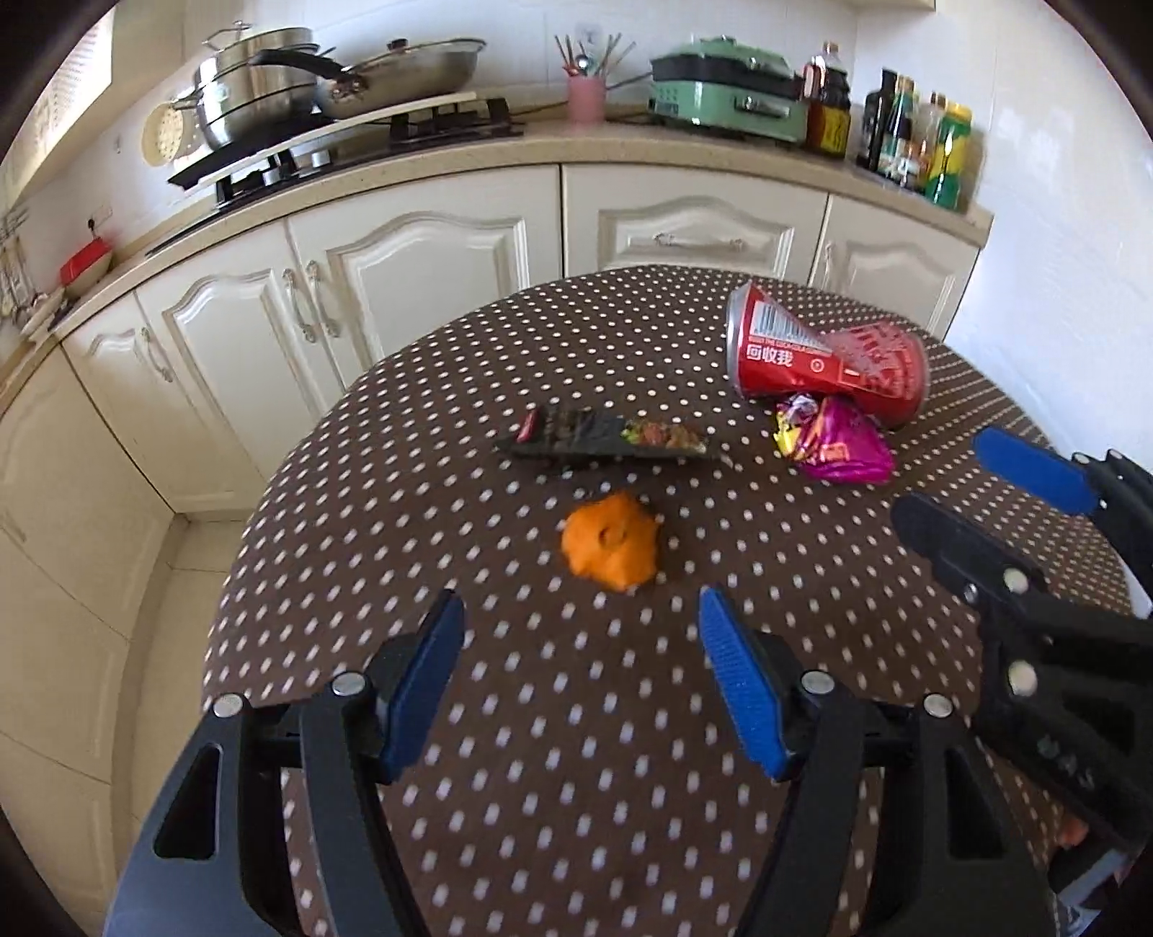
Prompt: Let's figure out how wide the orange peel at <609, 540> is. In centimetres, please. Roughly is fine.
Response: 4 centimetres

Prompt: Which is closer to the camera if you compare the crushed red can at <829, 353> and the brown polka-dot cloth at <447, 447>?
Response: the crushed red can

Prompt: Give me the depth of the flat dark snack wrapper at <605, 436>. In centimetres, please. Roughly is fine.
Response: 18 centimetres

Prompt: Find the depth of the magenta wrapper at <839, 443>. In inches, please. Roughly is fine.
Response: 6 inches

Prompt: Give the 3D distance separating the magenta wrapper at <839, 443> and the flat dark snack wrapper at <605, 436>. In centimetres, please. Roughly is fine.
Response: 10 centimetres

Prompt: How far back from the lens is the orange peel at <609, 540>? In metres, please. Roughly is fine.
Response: 0.15 metres

